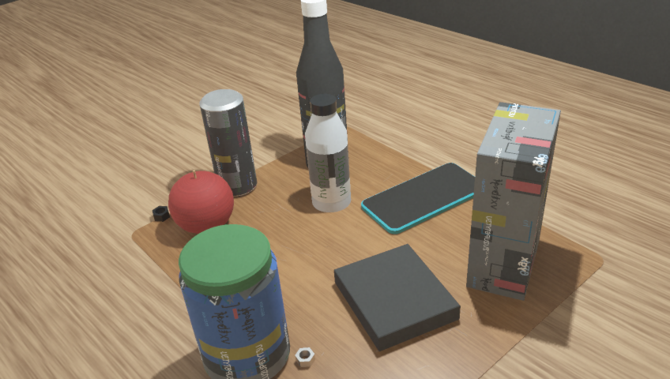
Am I right that the phone at x=420, y=198 is closer to the camera than the box at x=396, y=296, or not? (yes/no)
no

How much distance separates the camera from the nut at x=160, y=213? Report lengths in millimeters. Digits only.
784

Of the spot at x=542, y=63 and the spot at x=304, y=59, which lies nearer to the camera?
spot at x=304, y=59

how far behind the spot at x=303, y=306, depth-wise, is the spot at x=383, y=208? Report lengths in millimeters. Digits only.
112

How far is the box at x=396, y=296 located from the phone at x=420, y=198? Report lengths in millimeters. Digits only.
183

How far from the camera would you say the spot at x=539, y=196 is? Report lengths in millimeters. Digits only.
562

